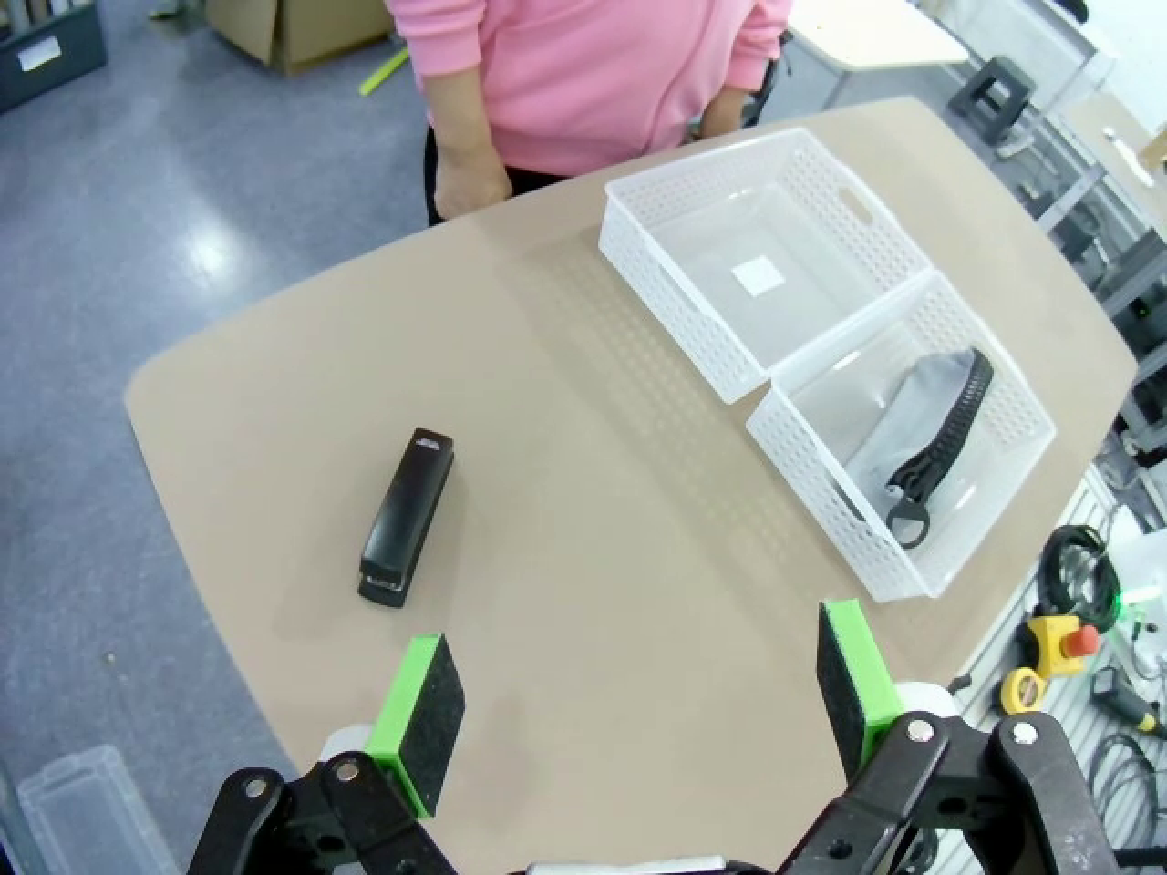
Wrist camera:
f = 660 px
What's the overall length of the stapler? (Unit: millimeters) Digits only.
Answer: 122
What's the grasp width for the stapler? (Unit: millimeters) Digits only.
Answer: 32
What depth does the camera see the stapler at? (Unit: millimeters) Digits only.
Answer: 401
